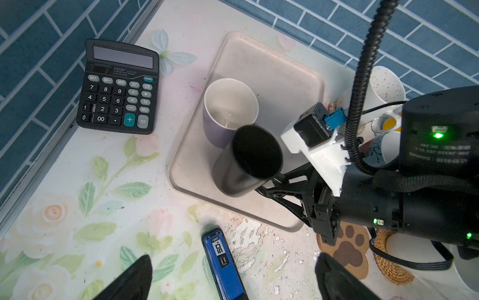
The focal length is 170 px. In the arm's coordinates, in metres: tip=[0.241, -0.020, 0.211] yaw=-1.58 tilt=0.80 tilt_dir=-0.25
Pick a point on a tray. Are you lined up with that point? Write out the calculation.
Tray: at (271, 77)
Spot straight below the gripper: (202, 233)
Error right in the picture ≈ 0.152 m
Error up in the picture ≈ 0.329 m
Picture right, in the arm's axes = (cos(yaw), sin(yaw)) = (cos(-1.58), sin(-1.58)) = (-0.009, -1.000)
Picture up, in the arm's axes = (-sin(yaw), cos(yaw)) = (1.000, -0.009)
Move = error right × picture right + error up × picture up = 0.152 × (-0.009, -1.000) + 0.329 × (1.000, -0.009) = (0.328, -0.155) m
Target = tip + move = (0.241, -0.020) + (0.328, -0.155) = (0.569, -0.175) m
Length of the move = √(0.328² + (-0.155)²) = 0.363 m
Lined up (within 0.02 m)? 0.363 ≥ 0.02, so no
